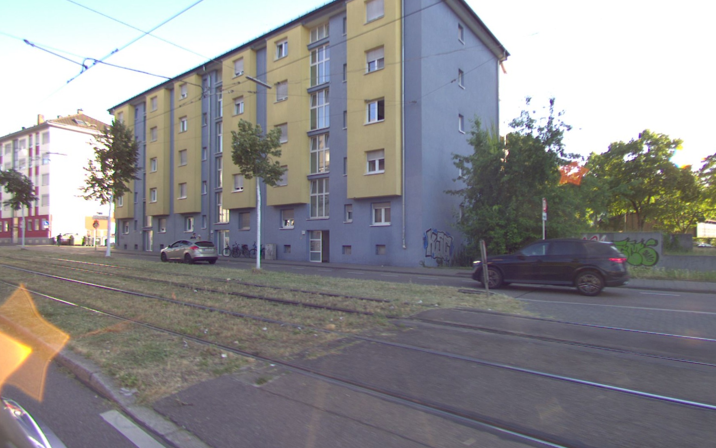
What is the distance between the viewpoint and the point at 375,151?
22.5 meters

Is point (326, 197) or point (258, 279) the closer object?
point (258, 279)

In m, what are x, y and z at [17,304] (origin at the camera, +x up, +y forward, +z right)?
(-1.60, 8.31, -6.94)

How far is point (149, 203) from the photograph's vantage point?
3833 cm

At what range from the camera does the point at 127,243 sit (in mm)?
42386

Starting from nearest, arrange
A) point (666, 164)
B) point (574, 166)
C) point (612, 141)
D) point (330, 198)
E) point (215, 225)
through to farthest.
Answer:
point (574, 166)
point (330, 198)
point (215, 225)
point (666, 164)
point (612, 141)

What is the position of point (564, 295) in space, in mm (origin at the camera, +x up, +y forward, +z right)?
(-2004, 11577, 5933)

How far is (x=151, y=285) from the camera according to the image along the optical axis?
1133 centimetres

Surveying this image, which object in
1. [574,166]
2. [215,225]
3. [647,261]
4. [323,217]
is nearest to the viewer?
[647,261]

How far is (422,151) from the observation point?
833 inches

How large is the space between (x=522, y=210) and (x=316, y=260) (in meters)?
12.7

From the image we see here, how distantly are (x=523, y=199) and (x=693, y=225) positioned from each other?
47.1 meters

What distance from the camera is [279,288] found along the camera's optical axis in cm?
1107

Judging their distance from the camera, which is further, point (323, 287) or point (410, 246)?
point (410, 246)

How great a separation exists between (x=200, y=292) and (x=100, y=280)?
14.7 ft

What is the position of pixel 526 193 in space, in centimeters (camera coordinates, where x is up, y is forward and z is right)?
(136, 1874, 783)

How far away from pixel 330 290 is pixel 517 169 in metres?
11.9

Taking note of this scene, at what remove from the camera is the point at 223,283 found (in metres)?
12.2

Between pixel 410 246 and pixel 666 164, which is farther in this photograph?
pixel 666 164

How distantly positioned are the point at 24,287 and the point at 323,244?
1655 cm

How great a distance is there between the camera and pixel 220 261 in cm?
2410

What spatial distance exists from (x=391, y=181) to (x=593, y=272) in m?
11.6

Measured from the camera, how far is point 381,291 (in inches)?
426
